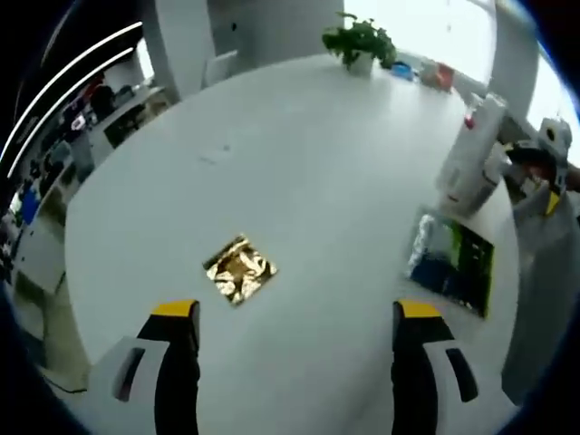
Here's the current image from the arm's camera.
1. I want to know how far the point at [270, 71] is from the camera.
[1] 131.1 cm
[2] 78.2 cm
[2]
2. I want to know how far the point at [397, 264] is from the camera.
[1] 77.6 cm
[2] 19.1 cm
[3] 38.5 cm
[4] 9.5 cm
[2]
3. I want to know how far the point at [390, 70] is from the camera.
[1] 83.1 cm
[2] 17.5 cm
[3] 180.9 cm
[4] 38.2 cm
[1]
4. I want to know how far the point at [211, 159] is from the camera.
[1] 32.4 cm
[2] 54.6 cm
[1]
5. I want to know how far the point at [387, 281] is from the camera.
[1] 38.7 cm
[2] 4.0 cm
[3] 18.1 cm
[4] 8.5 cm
[3]
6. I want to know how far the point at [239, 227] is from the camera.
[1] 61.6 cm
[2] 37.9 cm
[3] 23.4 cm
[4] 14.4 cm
[3]
